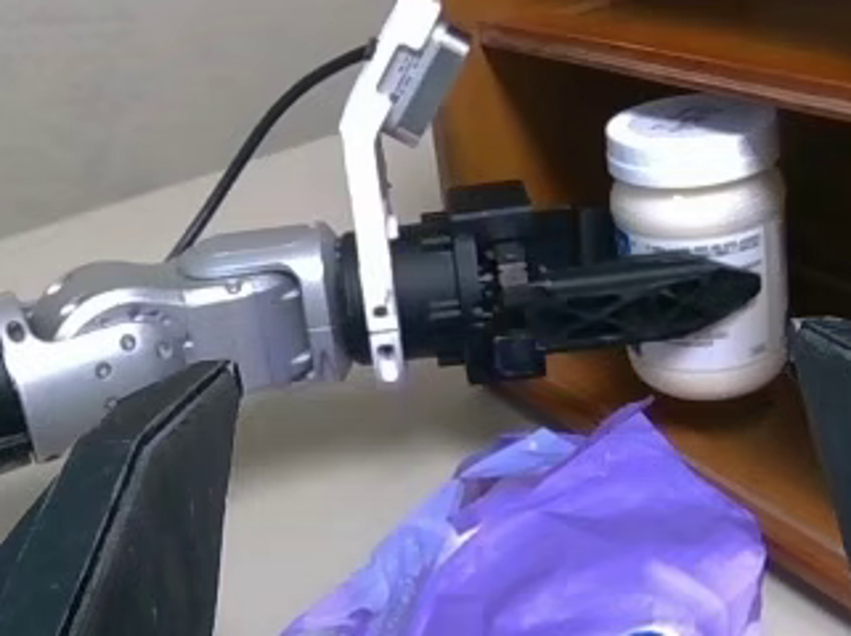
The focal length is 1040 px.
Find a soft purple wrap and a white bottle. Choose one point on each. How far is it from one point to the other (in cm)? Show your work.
Soft purple wrap: at (576, 576), depth ~ 26.6 cm
White bottle: at (701, 189), depth ~ 33.6 cm
Offset across the image ~ 12.0 cm
Depth offset = 33.6 - 26.6 = 7.0 cm
Distance = sqrt(offset across the image**2 + depth offset**2) = sqrt(12.0**2 + 7.0**2) = 13.9 cm
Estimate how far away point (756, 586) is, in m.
0.290
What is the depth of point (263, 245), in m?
0.338
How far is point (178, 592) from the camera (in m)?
0.088
